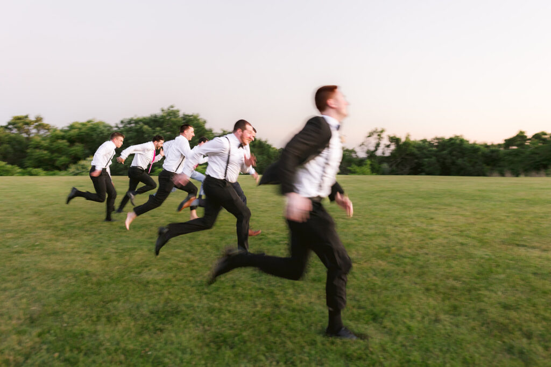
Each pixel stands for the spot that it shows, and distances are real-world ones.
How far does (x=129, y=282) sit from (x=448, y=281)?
3639 mm

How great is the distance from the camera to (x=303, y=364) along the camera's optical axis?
2.88 metres

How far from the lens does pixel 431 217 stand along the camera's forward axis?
27.4 ft

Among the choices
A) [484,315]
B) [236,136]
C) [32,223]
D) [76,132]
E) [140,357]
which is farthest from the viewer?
[76,132]

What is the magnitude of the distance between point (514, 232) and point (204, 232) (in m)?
5.40

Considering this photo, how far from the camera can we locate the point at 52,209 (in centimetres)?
1017

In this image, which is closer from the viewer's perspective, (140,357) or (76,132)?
(140,357)

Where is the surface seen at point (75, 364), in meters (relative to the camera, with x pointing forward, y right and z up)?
(2.89, -1.47, -1.33)

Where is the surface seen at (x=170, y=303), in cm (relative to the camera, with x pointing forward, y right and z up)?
(396, -106, -122)

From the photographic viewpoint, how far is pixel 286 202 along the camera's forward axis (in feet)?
9.02

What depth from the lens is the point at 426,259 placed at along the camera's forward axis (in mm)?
5270

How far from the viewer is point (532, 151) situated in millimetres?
41188

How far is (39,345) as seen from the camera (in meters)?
3.16

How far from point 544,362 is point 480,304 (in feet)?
3.14

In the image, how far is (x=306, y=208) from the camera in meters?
2.67

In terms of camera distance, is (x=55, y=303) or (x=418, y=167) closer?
(x=55, y=303)

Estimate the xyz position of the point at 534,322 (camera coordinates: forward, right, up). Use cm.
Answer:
(341, 225, -121)

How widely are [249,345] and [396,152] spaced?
153 feet

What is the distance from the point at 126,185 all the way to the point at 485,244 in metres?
15.8

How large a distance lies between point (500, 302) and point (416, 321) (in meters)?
0.98

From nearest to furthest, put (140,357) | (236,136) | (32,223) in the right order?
(140,357) < (236,136) < (32,223)

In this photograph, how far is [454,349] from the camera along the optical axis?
305 centimetres

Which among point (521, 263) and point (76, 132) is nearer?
point (521, 263)
